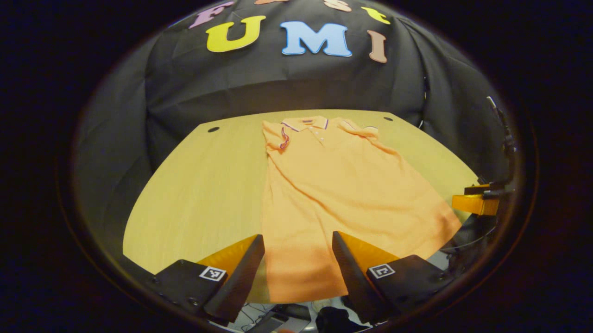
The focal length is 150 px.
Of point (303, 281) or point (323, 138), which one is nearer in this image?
point (303, 281)

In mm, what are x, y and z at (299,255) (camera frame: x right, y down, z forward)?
(4, 138, 177)

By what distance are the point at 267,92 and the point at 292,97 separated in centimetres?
13.8

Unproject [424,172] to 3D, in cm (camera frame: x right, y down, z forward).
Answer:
(35.1, 0.8, 29.6)

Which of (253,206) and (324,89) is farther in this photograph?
(324,89)

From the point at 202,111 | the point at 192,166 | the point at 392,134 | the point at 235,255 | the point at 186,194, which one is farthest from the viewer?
the point at 202,111

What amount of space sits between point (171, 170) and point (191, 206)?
215 millimetres

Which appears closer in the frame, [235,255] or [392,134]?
[235,255]

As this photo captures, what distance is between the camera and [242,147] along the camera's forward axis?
423 millimetres

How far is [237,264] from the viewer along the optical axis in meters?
0.080

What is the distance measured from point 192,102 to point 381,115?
108.9 centimetres

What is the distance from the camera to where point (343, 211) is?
23.2 cm

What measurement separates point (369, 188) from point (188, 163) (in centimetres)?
49.5

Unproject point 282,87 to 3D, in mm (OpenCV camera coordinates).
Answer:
(-72, -483, 647)

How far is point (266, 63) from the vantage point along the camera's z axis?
1.793 ft

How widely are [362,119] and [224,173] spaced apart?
61.4cm

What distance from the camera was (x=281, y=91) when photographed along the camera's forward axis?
66.4 centimetres

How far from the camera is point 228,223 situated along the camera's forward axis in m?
0.221

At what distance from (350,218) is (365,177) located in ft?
0.392

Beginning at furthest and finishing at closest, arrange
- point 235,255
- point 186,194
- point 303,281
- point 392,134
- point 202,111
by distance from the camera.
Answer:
point 202,111
point 392,134
point 186,194
point 303,281
point 235,255

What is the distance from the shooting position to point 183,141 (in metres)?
0.502

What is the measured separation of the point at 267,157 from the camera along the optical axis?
0.374m

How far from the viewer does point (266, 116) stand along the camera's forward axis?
25.91 inches
